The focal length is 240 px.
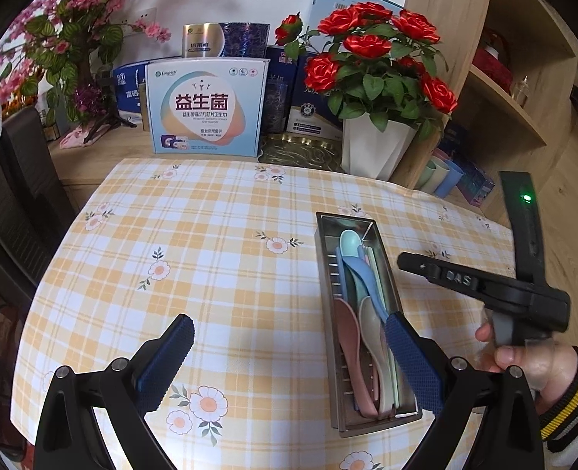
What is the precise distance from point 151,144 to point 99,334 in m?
0.533

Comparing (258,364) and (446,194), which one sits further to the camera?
(446,194)

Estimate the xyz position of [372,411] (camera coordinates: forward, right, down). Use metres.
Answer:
(0.189, 0.090, 0.186)

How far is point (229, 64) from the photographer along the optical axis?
1.240ft

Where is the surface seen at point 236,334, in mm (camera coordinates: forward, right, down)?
(242, -59, 110)

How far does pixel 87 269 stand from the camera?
0.248m

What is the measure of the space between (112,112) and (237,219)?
2.263ft

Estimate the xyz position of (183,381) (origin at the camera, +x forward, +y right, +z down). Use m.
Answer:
(0.193, -0.109, 0.150)

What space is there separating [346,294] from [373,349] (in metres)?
0.085

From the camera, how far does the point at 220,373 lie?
209 mm

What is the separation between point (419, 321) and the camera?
11.34 inches

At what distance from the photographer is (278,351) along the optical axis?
0.237m

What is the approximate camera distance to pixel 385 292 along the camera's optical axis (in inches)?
11.18

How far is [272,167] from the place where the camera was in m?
0.478

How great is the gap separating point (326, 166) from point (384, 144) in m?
0.175

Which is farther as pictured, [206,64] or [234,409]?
[206,64]

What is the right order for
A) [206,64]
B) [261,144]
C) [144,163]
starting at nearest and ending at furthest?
[206,64], [144,163], [261,144]

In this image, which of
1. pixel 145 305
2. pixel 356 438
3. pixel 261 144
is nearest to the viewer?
pixel 356 438

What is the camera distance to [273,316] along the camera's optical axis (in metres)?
0.265

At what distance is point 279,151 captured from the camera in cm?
58.3

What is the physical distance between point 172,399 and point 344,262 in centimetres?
27.8

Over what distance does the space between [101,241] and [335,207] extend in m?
0.404

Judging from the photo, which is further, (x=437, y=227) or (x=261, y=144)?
(x=261, y=144)
